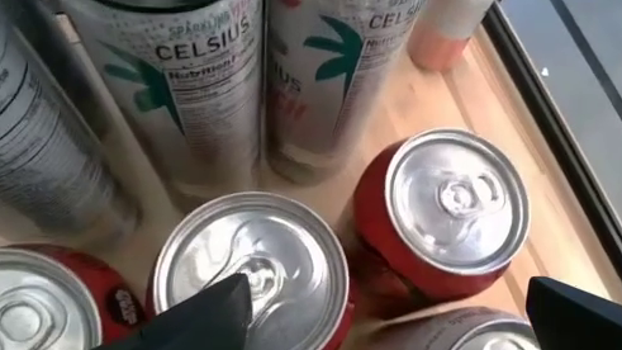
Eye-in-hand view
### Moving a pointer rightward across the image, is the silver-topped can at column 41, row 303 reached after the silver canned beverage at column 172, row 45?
no

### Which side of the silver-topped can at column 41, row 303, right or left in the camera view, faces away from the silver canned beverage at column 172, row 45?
left

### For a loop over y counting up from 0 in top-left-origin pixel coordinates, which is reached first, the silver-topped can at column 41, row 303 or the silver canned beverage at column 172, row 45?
the silver canned beverage

